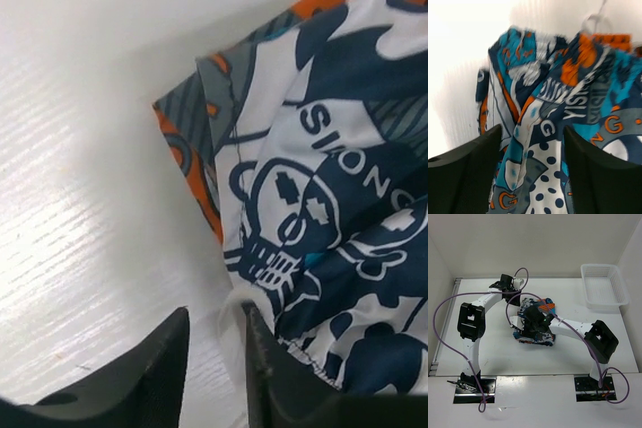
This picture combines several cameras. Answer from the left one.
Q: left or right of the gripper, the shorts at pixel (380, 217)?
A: right
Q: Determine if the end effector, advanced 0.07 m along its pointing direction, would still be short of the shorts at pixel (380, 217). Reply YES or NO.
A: NO
